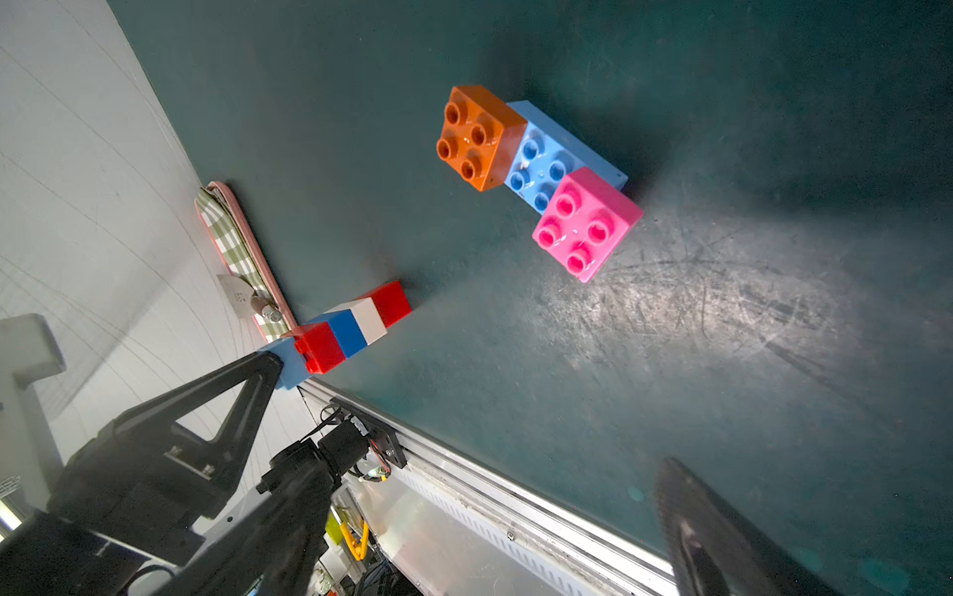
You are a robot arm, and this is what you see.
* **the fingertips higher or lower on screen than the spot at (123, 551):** higher
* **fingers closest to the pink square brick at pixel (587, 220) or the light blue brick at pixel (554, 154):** the pink square brick
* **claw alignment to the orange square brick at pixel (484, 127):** right 1 millimetre, then up 83 millimetres
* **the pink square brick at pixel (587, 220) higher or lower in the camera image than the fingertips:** higher
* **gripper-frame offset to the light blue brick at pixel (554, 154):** right 32 millimetres, up 73 millimetres, forward 101 millimetres
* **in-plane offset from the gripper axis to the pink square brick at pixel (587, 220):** right 42 millimetres, up 52 millimetres
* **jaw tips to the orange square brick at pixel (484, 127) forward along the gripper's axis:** 97 millimetres
